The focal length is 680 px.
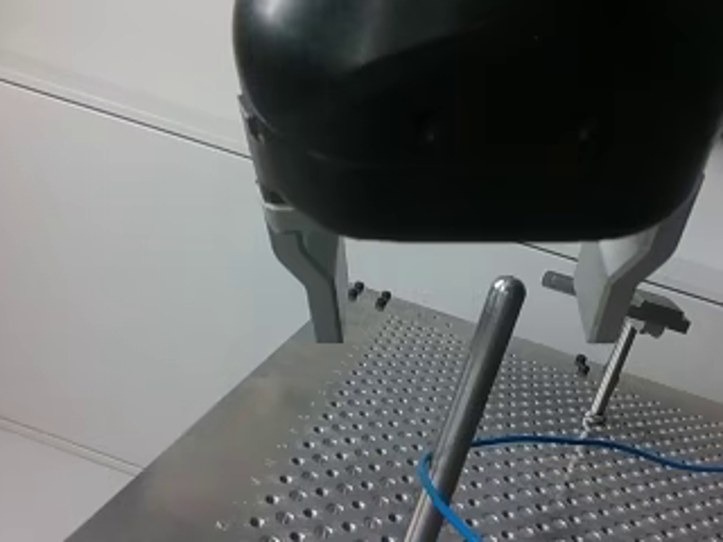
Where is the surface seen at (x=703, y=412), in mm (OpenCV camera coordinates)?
(330, 136, 638)

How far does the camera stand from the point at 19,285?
4.477ft

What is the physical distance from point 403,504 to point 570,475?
142 mm

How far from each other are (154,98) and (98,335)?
0.461 m

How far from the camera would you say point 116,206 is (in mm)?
1274

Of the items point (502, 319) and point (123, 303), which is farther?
point (123, 303)

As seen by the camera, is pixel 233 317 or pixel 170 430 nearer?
pixel 233 317

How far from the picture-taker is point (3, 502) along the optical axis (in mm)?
1238

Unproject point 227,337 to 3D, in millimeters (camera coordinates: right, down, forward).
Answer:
(-246, 123, 1279)

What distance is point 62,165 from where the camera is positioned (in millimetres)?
1283

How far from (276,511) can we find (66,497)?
3.667 ft

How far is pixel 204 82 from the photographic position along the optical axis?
4.299ft

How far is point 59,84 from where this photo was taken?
126.7 cm

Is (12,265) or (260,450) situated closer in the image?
(260,450)

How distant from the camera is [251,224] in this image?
121.5 centimetres

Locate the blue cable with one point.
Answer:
[606, 443]

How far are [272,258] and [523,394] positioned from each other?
73.4cm

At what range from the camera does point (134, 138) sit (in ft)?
4.045
